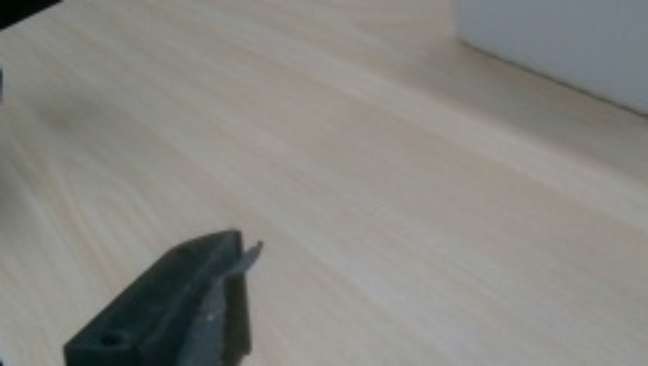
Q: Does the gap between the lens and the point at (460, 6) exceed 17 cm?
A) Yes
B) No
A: A
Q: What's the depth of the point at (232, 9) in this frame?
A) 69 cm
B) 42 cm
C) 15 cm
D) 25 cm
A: B
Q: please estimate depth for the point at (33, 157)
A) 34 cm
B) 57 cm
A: A
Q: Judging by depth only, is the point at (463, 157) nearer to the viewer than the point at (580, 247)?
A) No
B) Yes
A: A
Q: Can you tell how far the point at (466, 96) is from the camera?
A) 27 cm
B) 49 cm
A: A
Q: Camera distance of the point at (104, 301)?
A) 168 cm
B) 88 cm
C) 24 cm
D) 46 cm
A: C
